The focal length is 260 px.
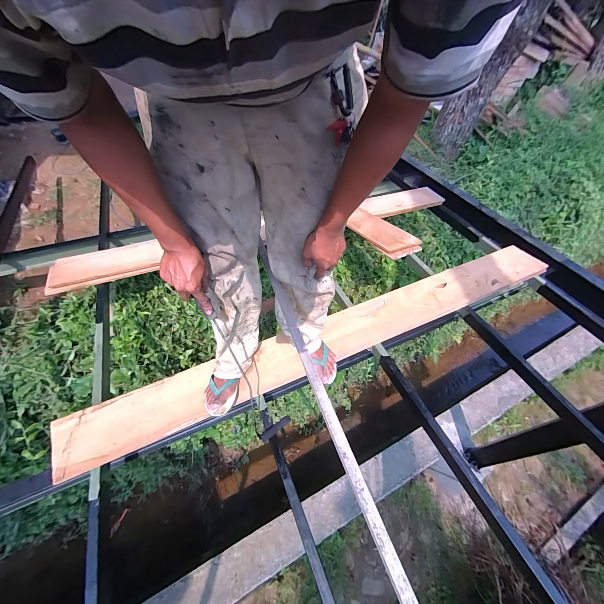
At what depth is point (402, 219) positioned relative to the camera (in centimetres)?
205.4

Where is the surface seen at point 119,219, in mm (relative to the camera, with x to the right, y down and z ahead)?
(-1420, -641, 2024)

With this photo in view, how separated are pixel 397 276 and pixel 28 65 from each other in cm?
196.4

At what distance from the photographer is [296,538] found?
2102 mm

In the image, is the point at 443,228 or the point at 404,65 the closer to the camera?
the point at 404,65

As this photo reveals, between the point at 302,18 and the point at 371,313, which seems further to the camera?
the point at 371,313

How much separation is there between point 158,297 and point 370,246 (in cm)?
142.5

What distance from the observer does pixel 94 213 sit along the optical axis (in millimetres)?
1970

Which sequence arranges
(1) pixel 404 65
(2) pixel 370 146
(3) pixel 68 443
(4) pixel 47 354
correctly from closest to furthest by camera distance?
(1) pixel 404 65
(2) pixel 370 146
(3) pixel 68 443
(4) pixel 47 354

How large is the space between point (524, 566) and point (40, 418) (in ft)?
6.663

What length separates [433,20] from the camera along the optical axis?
0.213 metres

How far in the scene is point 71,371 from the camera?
135.2 cm

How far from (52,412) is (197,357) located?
0.721 meters

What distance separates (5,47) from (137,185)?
22.3 centimetres

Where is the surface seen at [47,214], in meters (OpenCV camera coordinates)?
(-1.955, -0.674, 1.997)

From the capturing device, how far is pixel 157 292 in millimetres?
1472

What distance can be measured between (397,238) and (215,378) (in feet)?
3.361

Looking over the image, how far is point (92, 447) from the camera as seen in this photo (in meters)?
0.757

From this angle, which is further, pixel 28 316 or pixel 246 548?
pixel 246 548

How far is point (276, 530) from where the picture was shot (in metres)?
2.160

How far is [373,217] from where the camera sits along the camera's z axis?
139.2 centimetres

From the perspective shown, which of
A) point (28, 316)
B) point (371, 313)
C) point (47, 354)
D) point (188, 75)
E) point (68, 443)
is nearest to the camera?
point (188, 75)

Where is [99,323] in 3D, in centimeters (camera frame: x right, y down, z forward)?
(-82.2, 8.9, 105.5)
